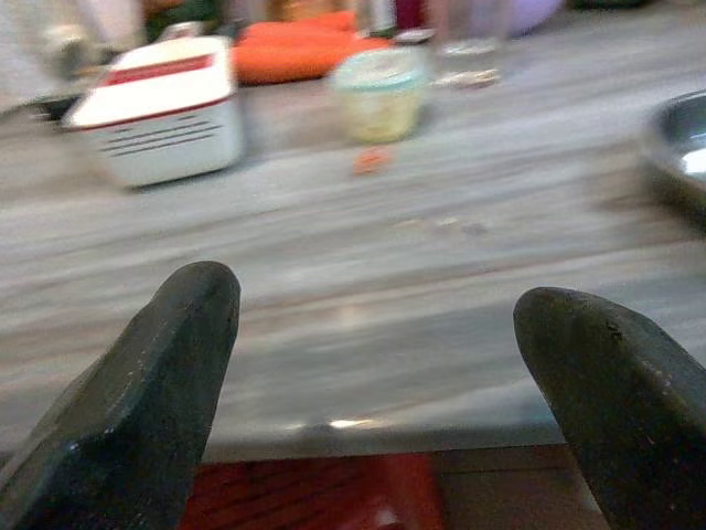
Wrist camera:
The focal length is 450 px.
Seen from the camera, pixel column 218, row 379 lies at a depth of 8.9 centimeters.
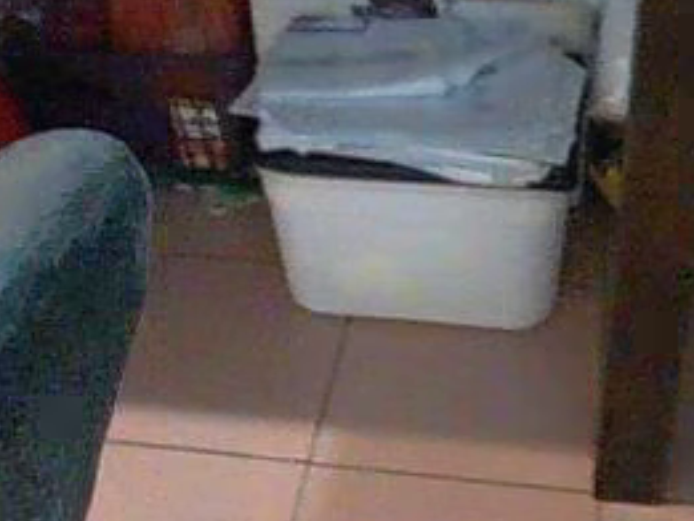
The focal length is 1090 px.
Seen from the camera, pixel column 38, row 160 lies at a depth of 9.3 centimeters.
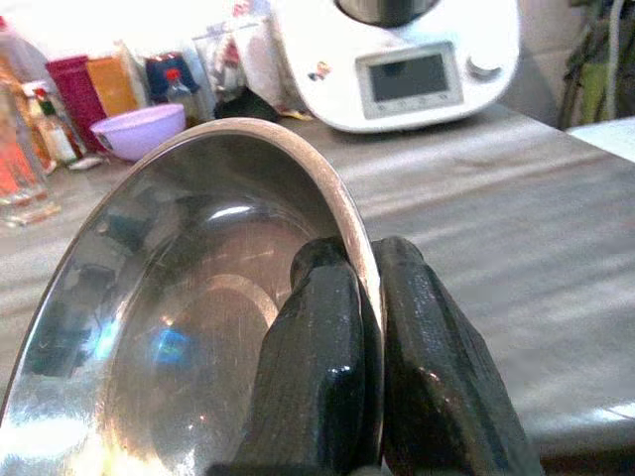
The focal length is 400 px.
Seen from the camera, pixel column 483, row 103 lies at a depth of 45.1 centimeters.
